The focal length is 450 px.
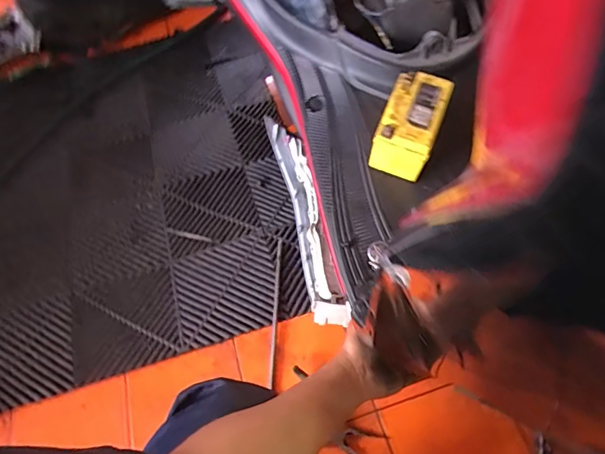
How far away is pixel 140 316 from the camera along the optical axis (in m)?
0.864

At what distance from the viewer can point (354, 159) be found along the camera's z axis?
0.608 meters

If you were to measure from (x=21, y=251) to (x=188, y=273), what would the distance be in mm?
409

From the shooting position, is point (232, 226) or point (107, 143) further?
point (107, 143)

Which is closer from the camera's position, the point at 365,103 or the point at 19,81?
the point at 365,103

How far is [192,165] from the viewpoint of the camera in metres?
1.059

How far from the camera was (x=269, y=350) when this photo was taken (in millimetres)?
811

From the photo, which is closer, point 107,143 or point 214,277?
point 214,277

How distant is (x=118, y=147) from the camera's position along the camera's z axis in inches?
43.53

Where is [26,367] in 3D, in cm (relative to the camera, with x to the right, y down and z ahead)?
(-51.7, 26.2, 84.1)

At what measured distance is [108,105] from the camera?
1.174m

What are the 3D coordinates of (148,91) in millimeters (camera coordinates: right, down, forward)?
(-408, -357, 1182)

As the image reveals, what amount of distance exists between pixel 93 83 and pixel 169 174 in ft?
1.277

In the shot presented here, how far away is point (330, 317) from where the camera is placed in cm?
72.9

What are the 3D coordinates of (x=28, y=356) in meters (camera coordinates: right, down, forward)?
(-0.516, 0.243, 0.846)

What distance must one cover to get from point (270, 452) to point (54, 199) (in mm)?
921

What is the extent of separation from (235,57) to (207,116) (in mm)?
223

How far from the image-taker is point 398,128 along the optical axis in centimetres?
54.1

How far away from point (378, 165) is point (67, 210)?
0.795 metres

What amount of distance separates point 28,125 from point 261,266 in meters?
0.822

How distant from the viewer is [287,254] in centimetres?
90.3

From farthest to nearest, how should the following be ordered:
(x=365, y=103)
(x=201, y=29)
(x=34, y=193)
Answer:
(x=201, y=29)
(x=34, y=193)
(x=365, y=103)

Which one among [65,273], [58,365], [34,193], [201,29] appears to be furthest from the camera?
[201,29]
